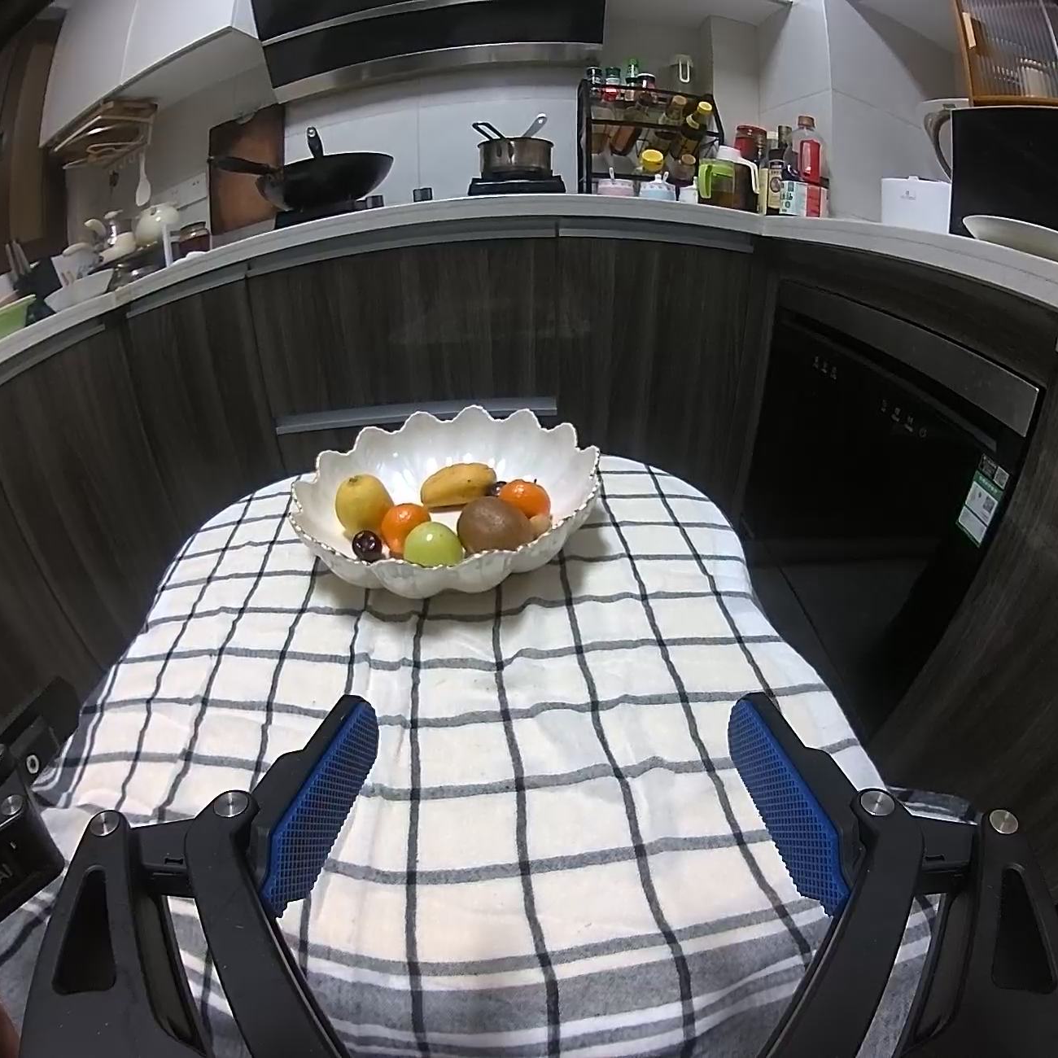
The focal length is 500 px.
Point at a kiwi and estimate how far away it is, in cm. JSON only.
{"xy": [492, 523], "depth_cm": 39.8}
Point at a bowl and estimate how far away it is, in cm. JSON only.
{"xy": [514, 446], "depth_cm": 54.0}
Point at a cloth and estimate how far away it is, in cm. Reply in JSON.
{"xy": [583, 883], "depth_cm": 22.0}
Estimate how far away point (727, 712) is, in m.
0.308
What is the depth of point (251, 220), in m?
1.032
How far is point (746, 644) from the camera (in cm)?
35.7
